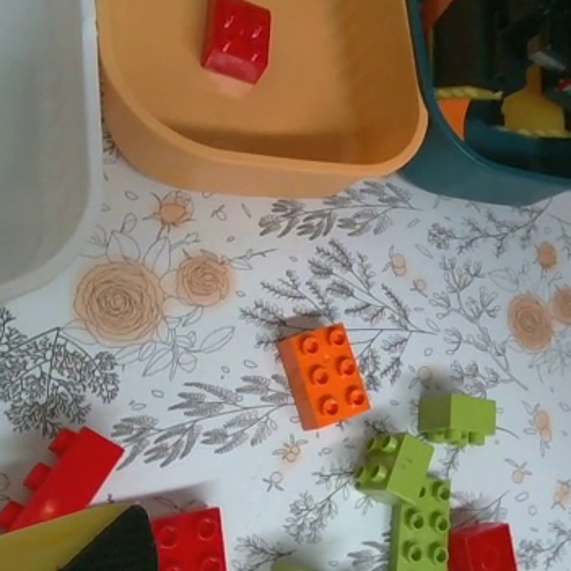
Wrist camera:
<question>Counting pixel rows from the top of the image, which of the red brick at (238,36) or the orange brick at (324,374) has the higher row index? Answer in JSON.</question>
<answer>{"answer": "the orange brick"}</answer>
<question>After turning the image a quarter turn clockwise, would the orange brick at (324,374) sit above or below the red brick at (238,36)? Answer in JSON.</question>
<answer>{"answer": "below"}</answer>
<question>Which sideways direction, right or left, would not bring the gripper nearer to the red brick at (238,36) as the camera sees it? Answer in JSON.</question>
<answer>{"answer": "right"}</answer>
